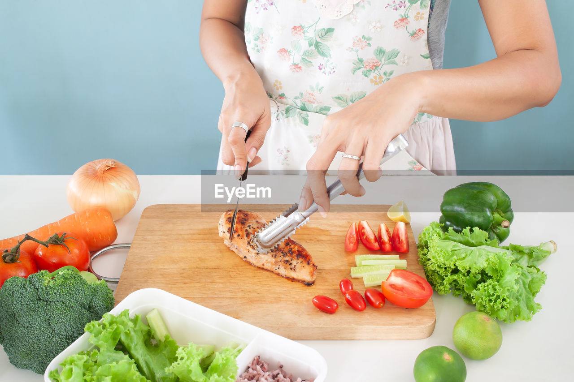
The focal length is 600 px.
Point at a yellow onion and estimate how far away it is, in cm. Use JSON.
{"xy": [104, 187], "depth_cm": 72.8}
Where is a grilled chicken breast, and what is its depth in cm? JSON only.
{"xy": [271, 259], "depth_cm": 67.2}
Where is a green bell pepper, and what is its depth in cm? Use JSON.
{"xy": [477, 209], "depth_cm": 66.6}
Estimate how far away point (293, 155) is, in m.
0.84
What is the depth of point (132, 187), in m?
0.75
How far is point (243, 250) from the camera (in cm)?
68.4
